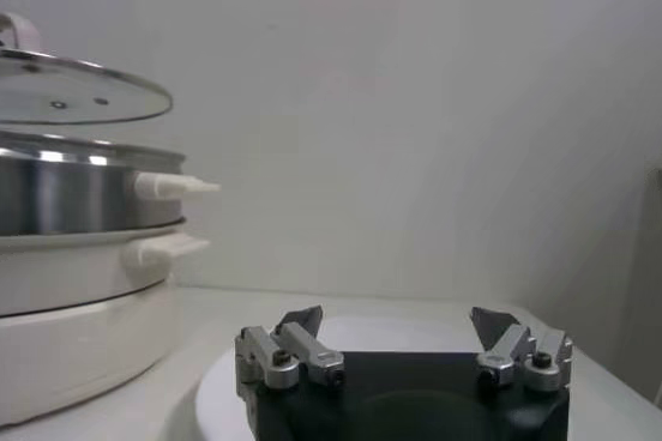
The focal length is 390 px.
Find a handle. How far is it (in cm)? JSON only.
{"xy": [150, 252], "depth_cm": 34.3}
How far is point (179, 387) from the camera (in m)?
0.38
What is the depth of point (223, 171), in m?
0.68
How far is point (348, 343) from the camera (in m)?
0.47
